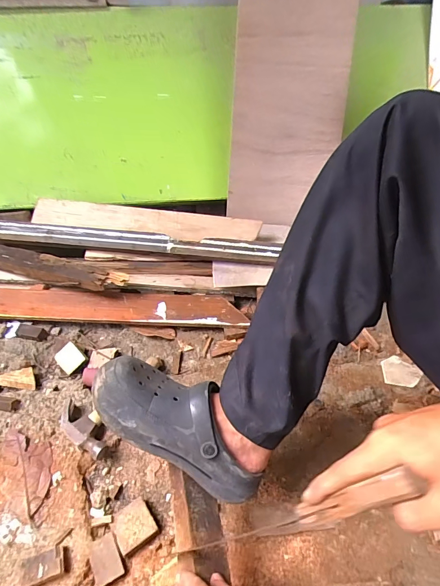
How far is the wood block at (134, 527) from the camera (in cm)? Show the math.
Endpoints: (115, 538), (151, 513)
Actual size ≈ 6.9 cm
Apparent size = √((151 − 115)² + (538 − 513)²) = 44 px
Focal length ≈ 360 px
Depth = focal length × actual size ÷ apparent size = 360 × 6.9 ÷ 44 = 56.5 cm
